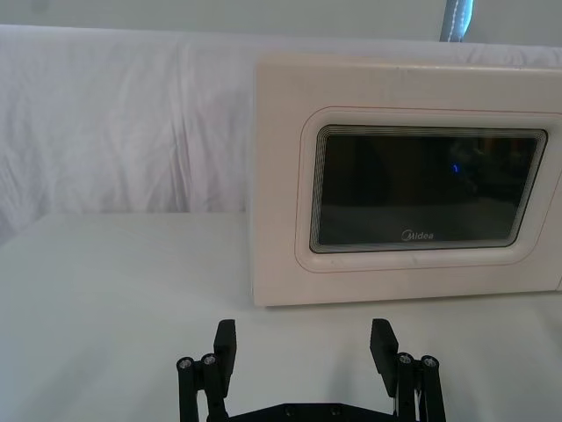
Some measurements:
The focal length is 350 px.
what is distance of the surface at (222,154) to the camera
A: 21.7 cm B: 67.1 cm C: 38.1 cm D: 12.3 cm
B: 67.1 cm
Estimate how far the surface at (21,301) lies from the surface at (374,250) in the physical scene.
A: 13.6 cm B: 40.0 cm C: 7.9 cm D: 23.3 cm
B: 40.0 cm
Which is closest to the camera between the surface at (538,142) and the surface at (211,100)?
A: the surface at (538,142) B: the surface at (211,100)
A: the surface at (538,142)
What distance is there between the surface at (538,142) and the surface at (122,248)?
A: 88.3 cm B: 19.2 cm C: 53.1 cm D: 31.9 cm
C: 53.1 cm
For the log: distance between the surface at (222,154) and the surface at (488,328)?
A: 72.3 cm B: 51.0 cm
B: 51.0 cm
